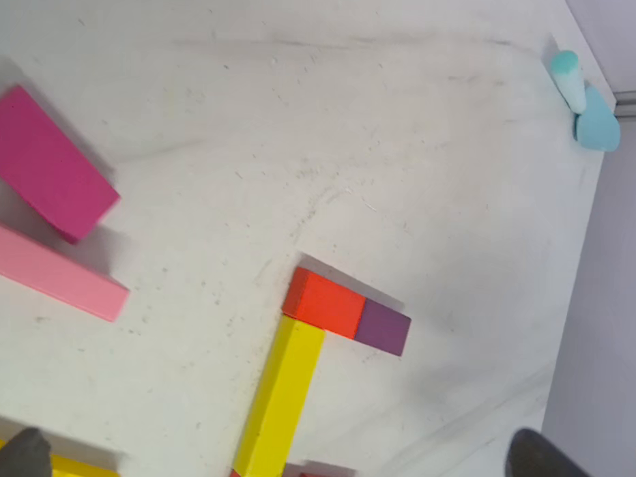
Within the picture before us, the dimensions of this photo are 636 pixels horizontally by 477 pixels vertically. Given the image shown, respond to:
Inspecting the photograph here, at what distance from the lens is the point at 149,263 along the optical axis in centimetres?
23.1

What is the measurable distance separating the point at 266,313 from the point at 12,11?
197 mm

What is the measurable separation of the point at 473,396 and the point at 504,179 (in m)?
0.204

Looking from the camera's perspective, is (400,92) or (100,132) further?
(400,92)

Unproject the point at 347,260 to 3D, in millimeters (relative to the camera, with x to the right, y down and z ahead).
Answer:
(20, 13, 334)

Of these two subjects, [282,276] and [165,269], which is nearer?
[165,269]

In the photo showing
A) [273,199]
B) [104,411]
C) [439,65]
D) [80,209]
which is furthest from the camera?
[439,65]

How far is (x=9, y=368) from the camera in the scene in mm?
195

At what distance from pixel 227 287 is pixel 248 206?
4.6cm

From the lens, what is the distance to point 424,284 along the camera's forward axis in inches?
15.87

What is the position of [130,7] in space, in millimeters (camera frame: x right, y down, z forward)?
(-90, -104, 206)

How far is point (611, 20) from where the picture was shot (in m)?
0.570

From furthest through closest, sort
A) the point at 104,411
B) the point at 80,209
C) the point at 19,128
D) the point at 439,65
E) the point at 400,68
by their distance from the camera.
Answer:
1. the point at 439,65
2. the point at 400,68
3. the point at 104,411
4. the point at 80,209
5. the point at 19,128

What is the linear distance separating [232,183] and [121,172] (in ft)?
0.209

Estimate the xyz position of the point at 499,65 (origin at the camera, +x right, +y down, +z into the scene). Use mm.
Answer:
(171, -156, 442)

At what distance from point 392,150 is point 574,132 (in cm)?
34.7

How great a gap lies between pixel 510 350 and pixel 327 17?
15.65 inches

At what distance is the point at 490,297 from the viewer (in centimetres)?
48.5

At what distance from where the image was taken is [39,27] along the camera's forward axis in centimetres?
18.1

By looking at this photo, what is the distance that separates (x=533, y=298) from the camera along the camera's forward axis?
1.821 feet

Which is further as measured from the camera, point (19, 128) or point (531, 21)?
point (531, 21)

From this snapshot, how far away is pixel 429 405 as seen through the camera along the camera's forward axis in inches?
17.03

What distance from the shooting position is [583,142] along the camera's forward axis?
57.7cm
